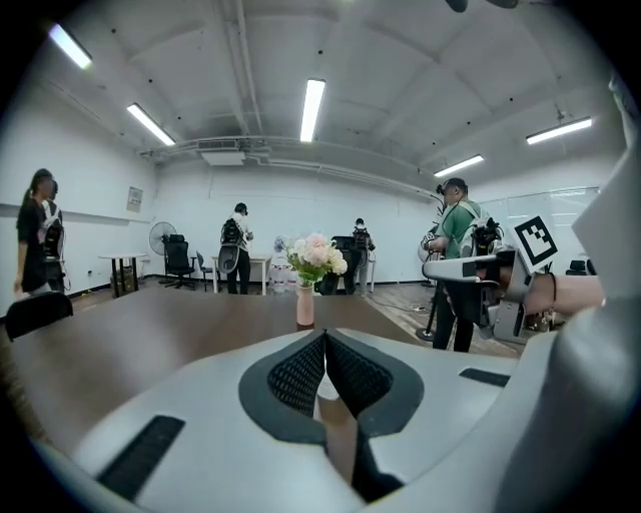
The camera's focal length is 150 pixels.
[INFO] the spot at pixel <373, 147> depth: 3.25 metres.
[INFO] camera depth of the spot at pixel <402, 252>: 3.88 metres.
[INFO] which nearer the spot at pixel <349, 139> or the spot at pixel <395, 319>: The spot at pixel <395, 319>.
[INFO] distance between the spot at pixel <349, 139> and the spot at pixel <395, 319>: 3.83 metres.
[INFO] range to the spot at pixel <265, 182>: 3.08 metres.
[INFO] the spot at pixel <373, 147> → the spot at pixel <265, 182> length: 2.78 metres.
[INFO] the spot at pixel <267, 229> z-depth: 3.14 metres.
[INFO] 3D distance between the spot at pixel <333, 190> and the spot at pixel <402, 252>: 2.48 metres.
